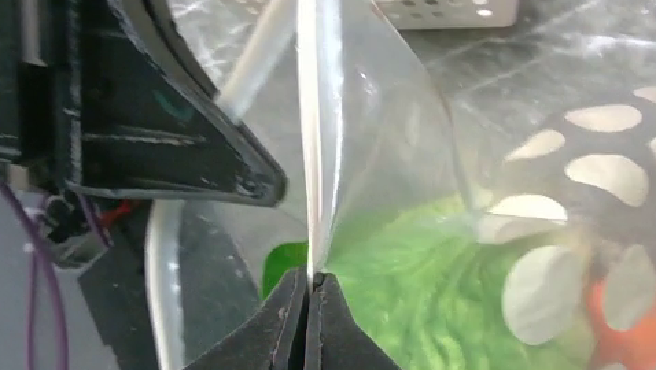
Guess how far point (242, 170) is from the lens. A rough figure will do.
24 cm

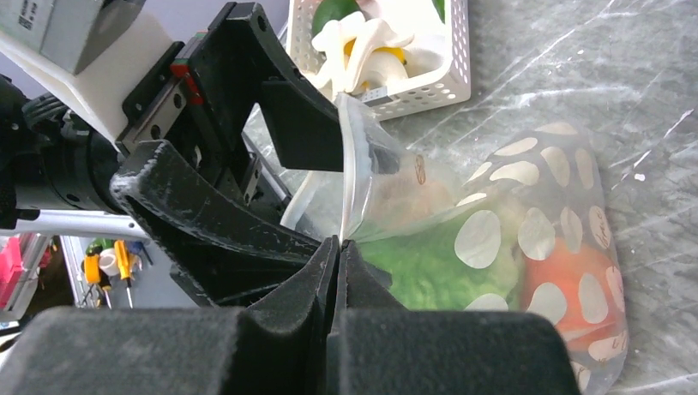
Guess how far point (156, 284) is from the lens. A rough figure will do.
69 cm

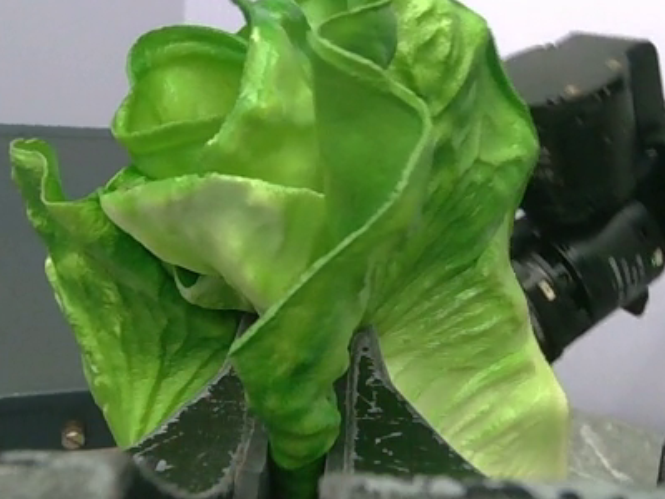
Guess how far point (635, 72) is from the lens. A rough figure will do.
28 cm

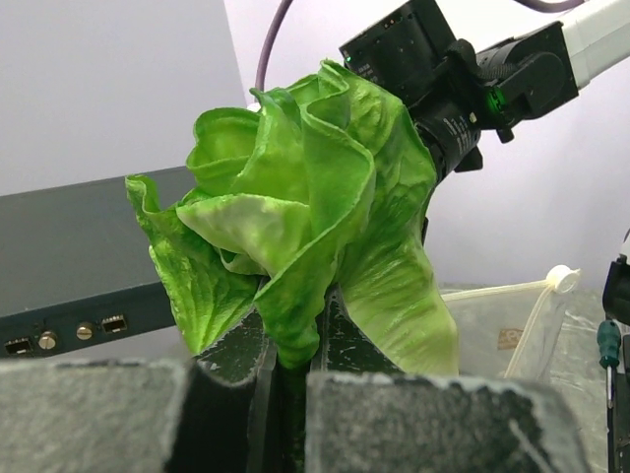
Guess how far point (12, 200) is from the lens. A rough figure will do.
49 cm

